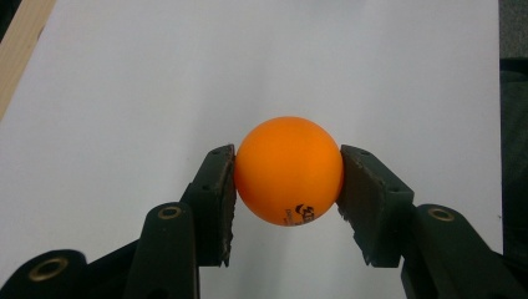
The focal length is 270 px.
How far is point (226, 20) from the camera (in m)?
0.297
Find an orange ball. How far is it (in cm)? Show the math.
Location: (288, 161)
Edge pixels: (234, 171), (343, 171)
Size in pixels = 343 - 234 = 109 px
Actual size ≈ 3.3 cm
Distance from the camera = focal length · actual size / size in pixels = 270 · 3.3 / 109 = 8.2 cm
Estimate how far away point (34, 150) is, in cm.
30.2
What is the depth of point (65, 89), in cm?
31.8
